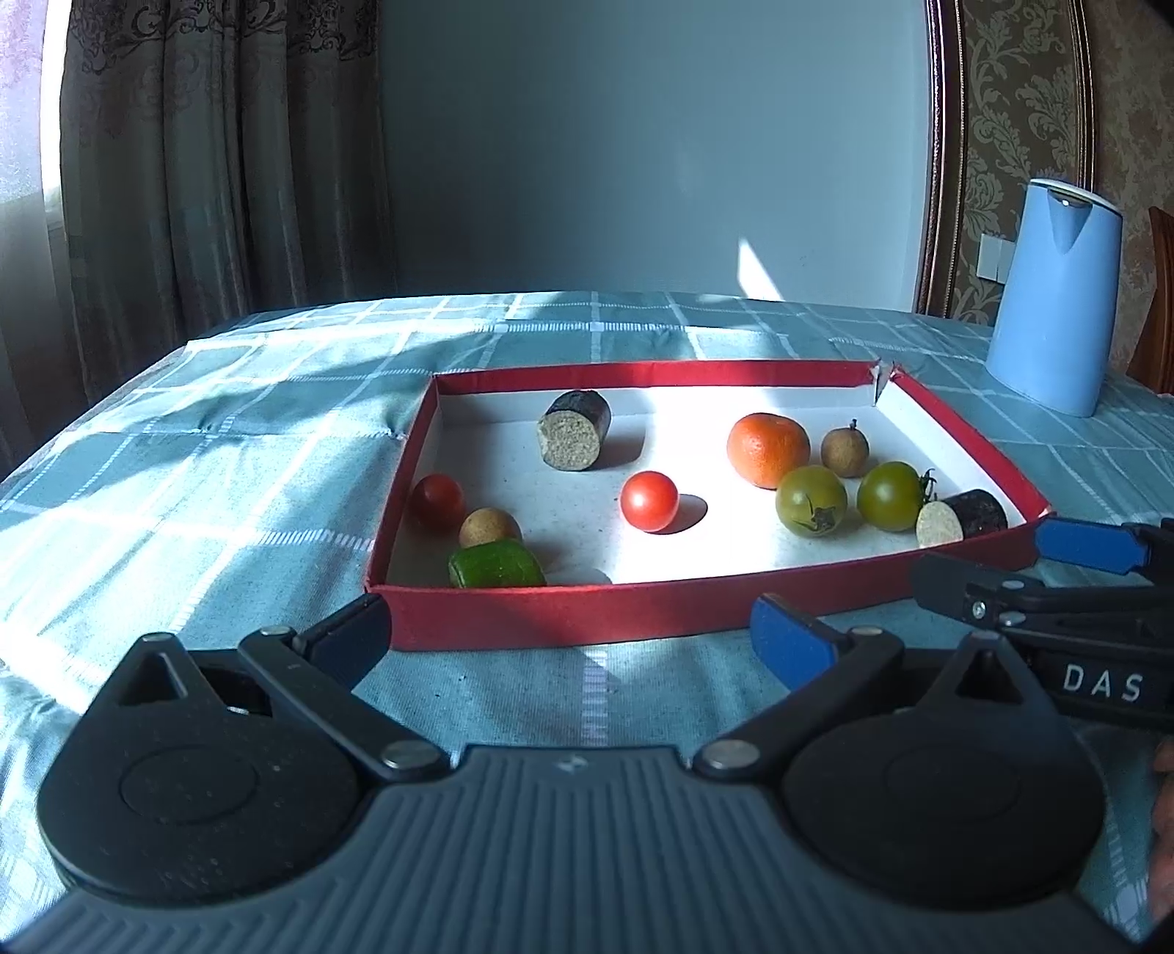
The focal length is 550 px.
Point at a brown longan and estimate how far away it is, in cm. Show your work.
Position in the image: (489, 528)
Opposite edges: (459, 529), (515, 522)
Size in the image = √((515 − 459)² + (529 − 522)²) = 56 px
Actual size ≈ 2.3 cm
Depth = focal length × actual size ÷ size in the image = 550 × 2.3 ÷ 56 = 22.6 cm
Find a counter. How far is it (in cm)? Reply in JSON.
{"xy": [219, 456], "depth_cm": 30.8}
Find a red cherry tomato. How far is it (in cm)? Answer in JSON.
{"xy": [648, 501], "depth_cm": 23.4}
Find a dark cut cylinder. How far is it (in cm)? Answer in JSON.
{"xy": [962, 517], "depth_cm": 19.6}
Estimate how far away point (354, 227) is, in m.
1.145
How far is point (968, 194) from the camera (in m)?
0.734
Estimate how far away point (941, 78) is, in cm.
63.8
